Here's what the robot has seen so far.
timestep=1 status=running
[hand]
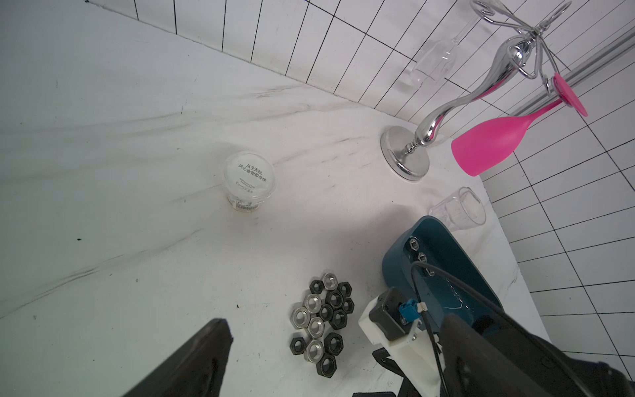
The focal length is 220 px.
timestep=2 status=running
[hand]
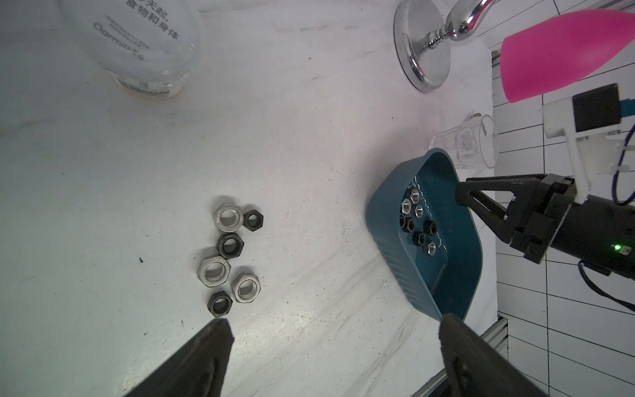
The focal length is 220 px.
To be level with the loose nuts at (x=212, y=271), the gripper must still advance 9.0 centimetres.
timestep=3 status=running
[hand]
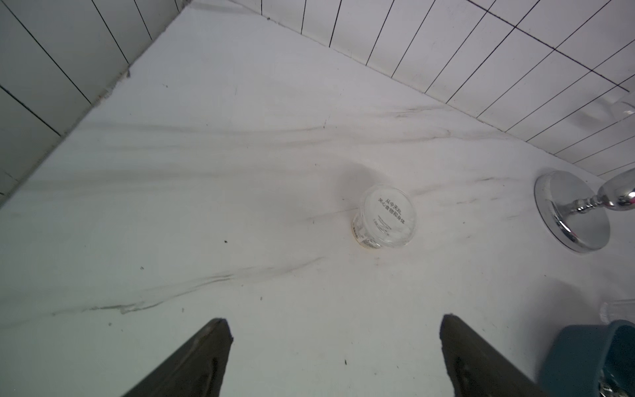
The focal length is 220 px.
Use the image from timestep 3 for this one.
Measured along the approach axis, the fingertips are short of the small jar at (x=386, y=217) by 14.9 centimetres.
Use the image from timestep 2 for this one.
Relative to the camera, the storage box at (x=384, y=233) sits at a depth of 28.3 centimetres.
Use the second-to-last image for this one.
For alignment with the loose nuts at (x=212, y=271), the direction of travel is left.
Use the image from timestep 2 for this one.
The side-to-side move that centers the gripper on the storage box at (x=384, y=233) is 7.2 centimetres right.
